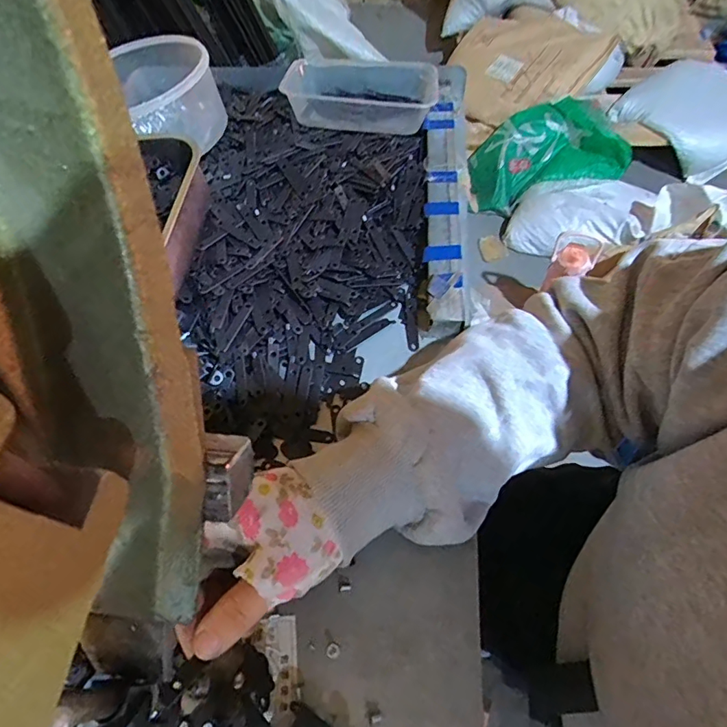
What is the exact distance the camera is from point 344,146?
501mm

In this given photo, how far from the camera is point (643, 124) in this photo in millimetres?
1631

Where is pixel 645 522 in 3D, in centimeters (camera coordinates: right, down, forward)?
(16.3, 9.2, 27.8)

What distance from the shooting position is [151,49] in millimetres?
526

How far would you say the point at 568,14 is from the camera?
5.652 feet

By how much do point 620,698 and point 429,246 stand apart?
1.162ft

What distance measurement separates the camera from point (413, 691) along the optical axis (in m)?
0.278

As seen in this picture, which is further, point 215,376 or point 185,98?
point 185,98

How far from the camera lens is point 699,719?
236 mm

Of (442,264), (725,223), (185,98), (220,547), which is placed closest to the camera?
(220,547)

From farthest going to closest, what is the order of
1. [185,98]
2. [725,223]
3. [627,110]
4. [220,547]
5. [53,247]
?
[627,110]
[725,223]
[185,98]
[220,547]
[53,247]

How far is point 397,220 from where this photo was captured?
45.4 cm

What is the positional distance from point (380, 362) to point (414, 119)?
292 millimetres

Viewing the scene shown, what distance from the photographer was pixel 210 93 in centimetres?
50.6

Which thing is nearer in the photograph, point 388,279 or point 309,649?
point 309,649

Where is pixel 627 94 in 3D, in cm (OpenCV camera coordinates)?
(96.4, -98.2, 174.8)

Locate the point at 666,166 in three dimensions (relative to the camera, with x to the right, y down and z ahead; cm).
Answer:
(105.3, -68.4, 166.3)

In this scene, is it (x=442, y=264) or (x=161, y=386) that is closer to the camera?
(x=161, y=386)

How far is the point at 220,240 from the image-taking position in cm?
43.7

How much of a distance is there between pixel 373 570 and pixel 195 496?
0.204m

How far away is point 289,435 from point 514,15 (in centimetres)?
209.0

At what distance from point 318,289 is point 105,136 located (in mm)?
323

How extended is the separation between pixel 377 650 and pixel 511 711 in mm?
321
